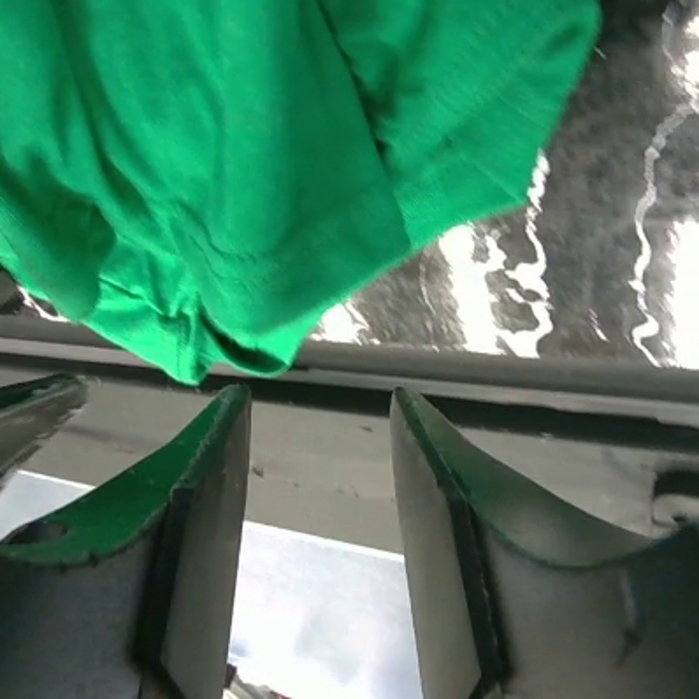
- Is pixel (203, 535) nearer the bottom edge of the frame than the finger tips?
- Yes.
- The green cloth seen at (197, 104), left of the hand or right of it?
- Left.
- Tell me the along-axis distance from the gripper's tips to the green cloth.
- Around 5.6 cm.
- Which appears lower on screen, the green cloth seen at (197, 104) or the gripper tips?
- The gripper tips.
